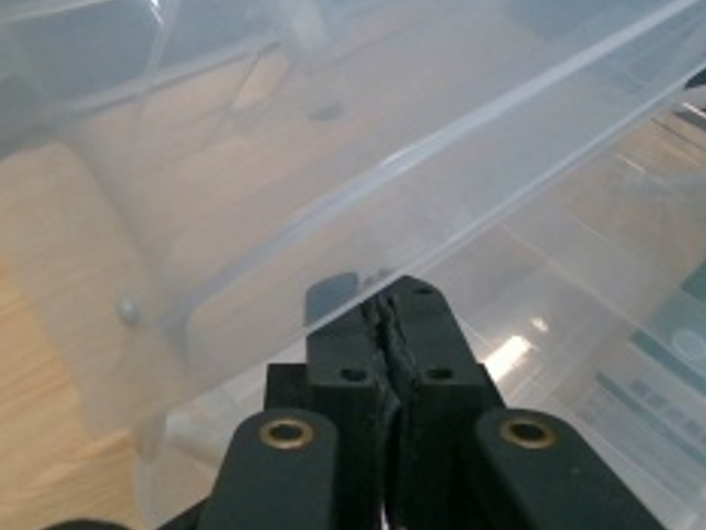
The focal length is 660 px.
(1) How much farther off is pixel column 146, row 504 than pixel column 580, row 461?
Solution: Approximately 24.1 cm
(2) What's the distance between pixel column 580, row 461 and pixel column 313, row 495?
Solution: Approximately 2.7 cm
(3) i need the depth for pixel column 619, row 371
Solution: Approximately 36.9 cm
